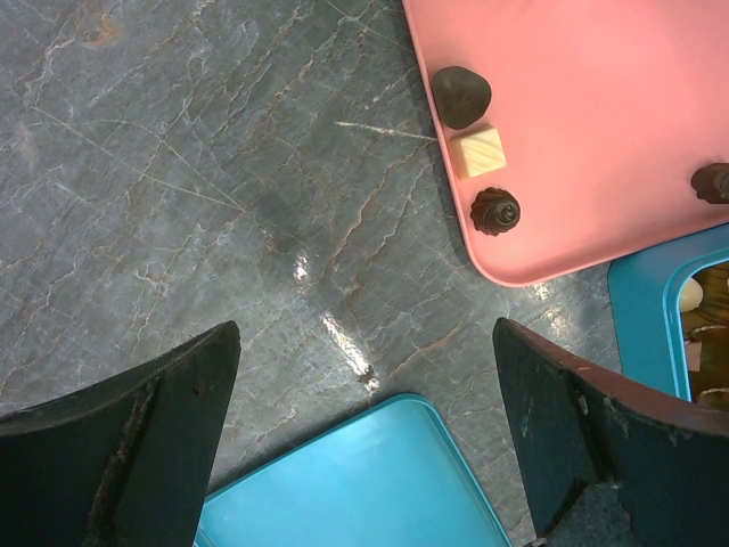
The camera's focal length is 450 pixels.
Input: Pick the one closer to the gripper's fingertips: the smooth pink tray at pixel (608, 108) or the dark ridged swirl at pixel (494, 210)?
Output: the dark ridged swirl
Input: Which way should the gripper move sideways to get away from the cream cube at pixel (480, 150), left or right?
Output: left
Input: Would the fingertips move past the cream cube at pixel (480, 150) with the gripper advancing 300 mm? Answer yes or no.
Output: yes
